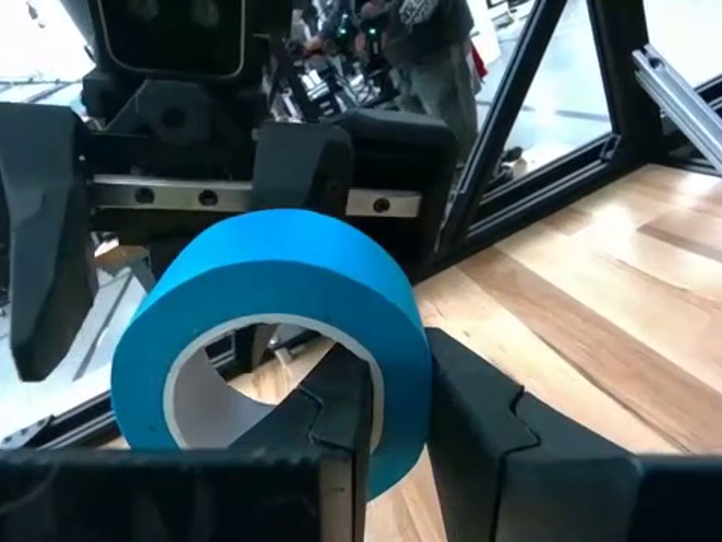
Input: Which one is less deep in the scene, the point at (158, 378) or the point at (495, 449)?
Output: The point at (495, 449).
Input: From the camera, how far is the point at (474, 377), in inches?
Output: 3.2in.
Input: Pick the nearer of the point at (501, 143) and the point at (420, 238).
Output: The point at (420, 238).
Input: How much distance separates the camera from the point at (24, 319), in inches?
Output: 4.0in.
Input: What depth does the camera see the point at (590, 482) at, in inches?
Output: 1.7in.
